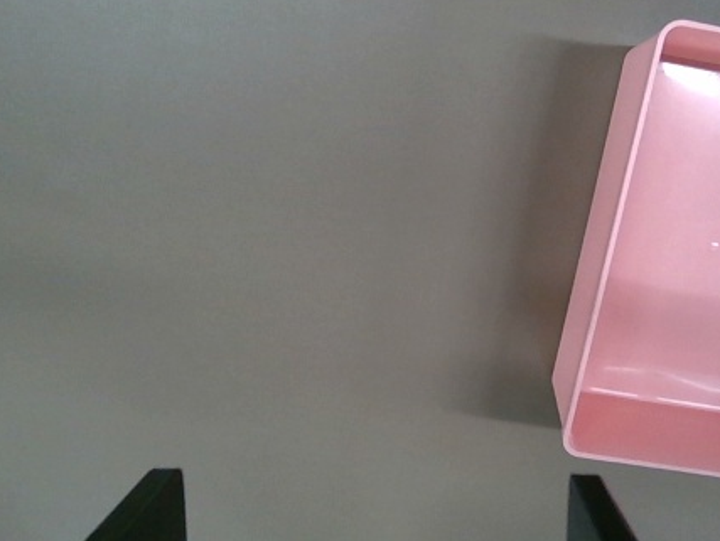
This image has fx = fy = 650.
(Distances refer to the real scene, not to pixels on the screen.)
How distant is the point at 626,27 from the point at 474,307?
about 26.1 cm

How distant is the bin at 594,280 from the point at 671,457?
about 15.8 cm

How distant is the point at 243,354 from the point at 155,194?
about 15.8 cm

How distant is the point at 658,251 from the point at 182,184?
about 40.6 cm

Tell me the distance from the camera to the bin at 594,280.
about 46.7 cm

